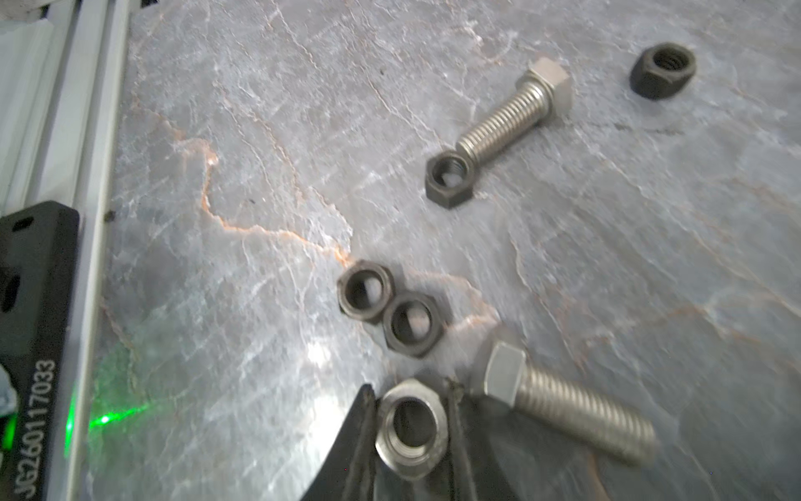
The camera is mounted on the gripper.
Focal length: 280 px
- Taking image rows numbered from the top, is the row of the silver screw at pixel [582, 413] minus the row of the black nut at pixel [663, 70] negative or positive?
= positive
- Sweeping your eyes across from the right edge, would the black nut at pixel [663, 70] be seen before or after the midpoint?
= before
